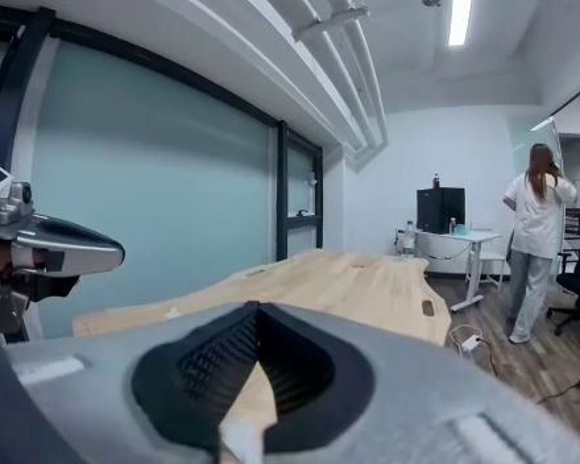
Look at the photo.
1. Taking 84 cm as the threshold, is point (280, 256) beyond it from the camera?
yes
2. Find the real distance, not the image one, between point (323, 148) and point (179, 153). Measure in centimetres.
It comes to 163.3 cm.
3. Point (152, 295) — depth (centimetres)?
Roughly 79.3 cm.
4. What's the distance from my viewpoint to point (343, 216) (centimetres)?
The camera is 209.3 cm from point (343, 216).
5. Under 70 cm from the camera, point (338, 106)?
no
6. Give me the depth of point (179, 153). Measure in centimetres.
Somewhere near 82.9 cm.
